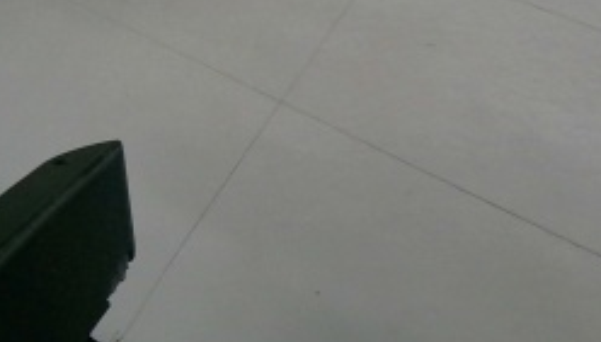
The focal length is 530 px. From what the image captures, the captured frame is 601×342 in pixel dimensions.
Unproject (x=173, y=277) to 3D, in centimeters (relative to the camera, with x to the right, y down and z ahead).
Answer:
(-4.5, 3.7, 19.2)

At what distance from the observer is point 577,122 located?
0.197m

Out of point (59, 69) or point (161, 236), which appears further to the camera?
point (59, 69)

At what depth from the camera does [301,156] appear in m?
0.205

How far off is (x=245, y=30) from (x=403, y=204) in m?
0.104

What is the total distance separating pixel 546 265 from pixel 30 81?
0.221 meters

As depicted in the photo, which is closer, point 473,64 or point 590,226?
point 590,226

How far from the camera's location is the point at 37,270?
0.227 ft

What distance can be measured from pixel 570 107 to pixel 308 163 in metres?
0.105

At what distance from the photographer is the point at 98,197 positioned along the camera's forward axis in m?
0.084

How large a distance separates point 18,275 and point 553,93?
19.7 cm

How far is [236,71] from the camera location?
0.733 feet

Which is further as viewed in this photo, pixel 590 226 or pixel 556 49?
pixel 556 49

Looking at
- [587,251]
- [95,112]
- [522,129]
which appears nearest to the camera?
[587,251]

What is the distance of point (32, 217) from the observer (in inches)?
2.75

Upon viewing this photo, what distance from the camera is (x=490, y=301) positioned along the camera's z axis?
17.6 cm

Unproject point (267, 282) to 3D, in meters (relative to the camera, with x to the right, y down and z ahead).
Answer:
(-0.011, 0.039, 0.188)

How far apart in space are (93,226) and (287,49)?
157mm

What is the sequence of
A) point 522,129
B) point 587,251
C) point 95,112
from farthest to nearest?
point 95,112, point 522,129, point 587,251

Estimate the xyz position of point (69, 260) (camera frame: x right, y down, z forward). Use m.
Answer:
(-0.032, 0.012, 0.076)

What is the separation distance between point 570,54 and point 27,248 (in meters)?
0.211

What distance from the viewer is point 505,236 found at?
0.183 meters

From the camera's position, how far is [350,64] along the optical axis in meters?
0.219
